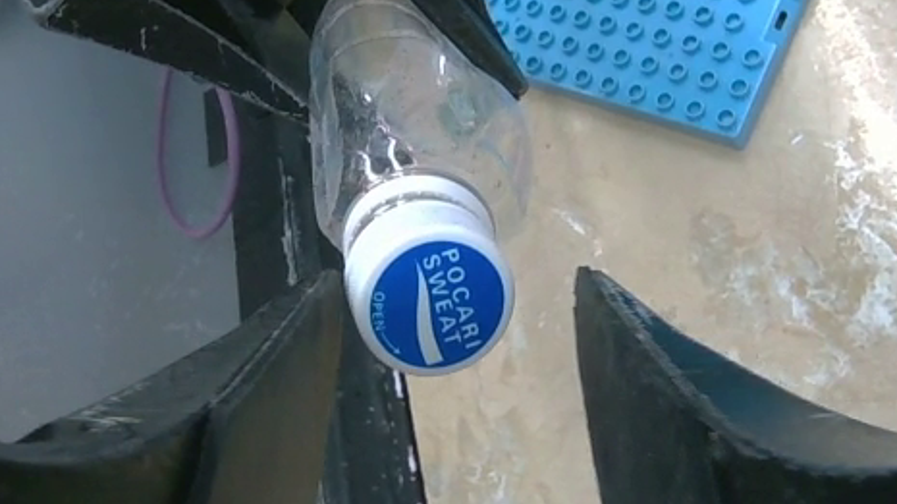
**I'd like to know the width of the white cap at (429, 275).**
1.1 inches

**How long is the white cap at (429, 275) in actual size?**
I'd guess 1.6 inches.

